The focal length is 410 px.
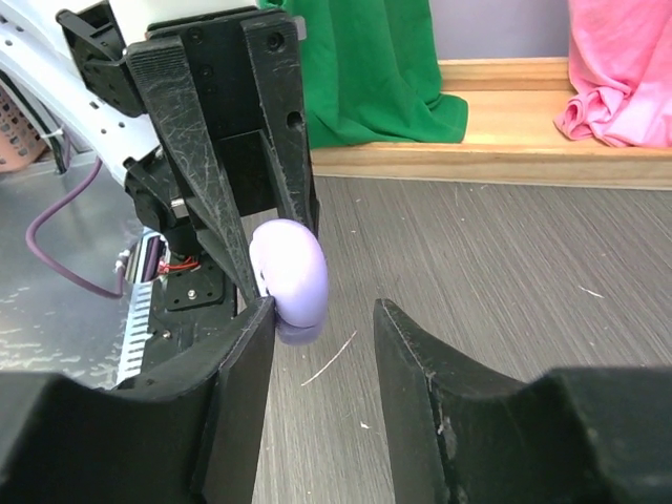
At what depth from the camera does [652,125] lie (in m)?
0.51

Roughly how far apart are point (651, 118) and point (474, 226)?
271mm

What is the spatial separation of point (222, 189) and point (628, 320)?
415 mm

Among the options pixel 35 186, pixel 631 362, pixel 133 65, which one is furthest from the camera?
pixel 35 186

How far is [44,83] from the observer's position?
1.266 ft

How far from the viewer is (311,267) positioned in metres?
0.14

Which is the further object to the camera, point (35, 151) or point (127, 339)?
point (35, 151)

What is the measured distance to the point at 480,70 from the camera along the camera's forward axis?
646 mm

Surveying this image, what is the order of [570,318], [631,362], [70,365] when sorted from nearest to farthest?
[631,362], [570,318], [70,365]

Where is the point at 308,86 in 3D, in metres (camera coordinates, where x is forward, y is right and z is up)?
(0.483, -0.026, 0.200)

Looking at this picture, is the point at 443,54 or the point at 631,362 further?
the point at 443,54

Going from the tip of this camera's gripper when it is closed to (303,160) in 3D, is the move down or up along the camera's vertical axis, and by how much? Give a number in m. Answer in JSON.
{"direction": "up", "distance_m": 0.061}

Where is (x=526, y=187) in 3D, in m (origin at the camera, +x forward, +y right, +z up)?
(0.530, 0.253, 0.090)

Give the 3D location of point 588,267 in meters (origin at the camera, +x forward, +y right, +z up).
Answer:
(0.443, 0.280, -0.011)

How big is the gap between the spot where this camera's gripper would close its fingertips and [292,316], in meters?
0.01

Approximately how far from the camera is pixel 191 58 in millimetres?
175

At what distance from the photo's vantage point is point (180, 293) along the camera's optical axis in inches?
19.15

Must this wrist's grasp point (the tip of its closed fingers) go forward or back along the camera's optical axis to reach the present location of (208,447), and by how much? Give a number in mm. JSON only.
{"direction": "back", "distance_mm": 80}

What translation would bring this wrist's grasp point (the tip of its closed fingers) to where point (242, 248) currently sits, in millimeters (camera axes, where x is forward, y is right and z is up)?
(27, -36, 21)

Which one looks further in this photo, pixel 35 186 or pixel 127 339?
pixel 35 186

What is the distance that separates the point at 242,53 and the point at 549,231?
1.398 feet

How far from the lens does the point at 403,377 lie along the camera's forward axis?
8.9 cm

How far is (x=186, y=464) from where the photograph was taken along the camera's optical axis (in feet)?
0.20

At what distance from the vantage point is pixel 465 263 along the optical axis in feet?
1.54

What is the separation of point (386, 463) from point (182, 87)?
1.064 feet

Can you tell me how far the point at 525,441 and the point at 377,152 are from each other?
529mm

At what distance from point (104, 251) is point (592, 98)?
71.6cm
